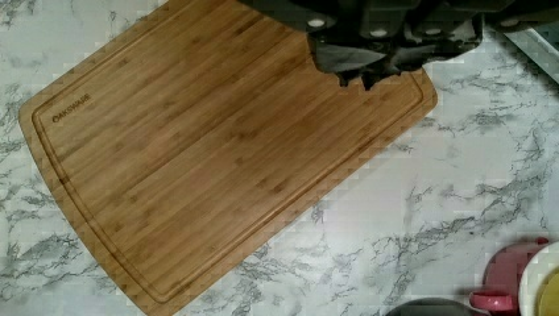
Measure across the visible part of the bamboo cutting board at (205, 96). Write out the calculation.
Real size ≈ 29.5 cm
Edges: (144, 19), (299, 214)
Size in pixels = √((299 − 144)² + (214 − 19)²) = 249 px
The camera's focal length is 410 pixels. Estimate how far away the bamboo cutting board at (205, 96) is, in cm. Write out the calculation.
Distance from the camera = focal length × real size ÷ size in pixels = 410 × 29.5 ÷ 249 = 48.6 cm
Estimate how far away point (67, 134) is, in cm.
46.2
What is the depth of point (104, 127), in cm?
46.2
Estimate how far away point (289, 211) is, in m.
0.445
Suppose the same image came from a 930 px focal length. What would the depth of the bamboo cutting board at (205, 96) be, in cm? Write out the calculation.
Distance from the camera = focal length × real size ÷ size in pixels = 930 × 29.5 ÷ 249 = 110.2 cm
